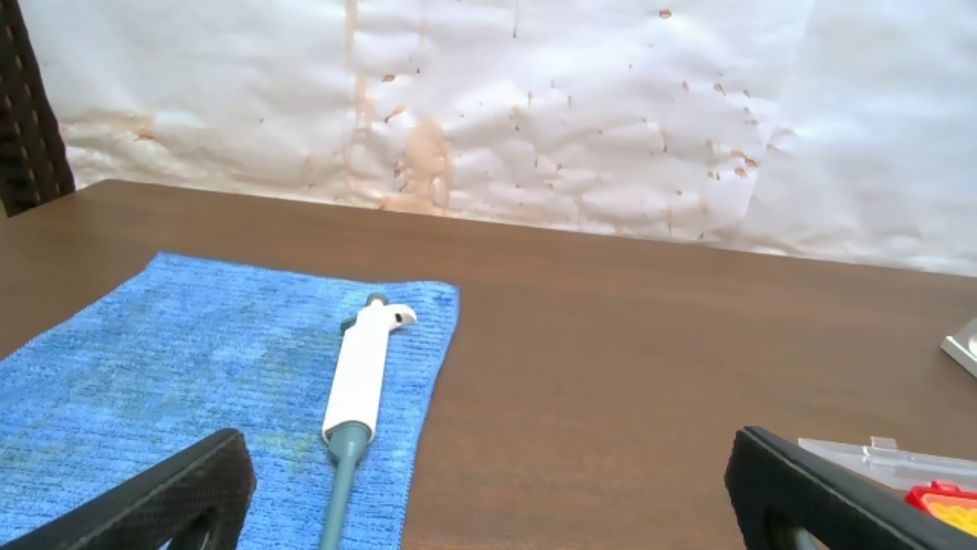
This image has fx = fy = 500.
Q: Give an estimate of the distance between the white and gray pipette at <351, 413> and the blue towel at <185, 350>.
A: The Euclidean distance from the white and gray pipette at <351, 413> to the blue towel at <185, 350> measures 0.154 m.
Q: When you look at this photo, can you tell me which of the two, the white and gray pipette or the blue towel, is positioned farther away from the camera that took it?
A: Between the white and gray pipette and the blue towel, the object deeper in the scene is the blue towel.
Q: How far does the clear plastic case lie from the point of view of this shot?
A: From the lens, the clear plastic case is about 0.322 m away.
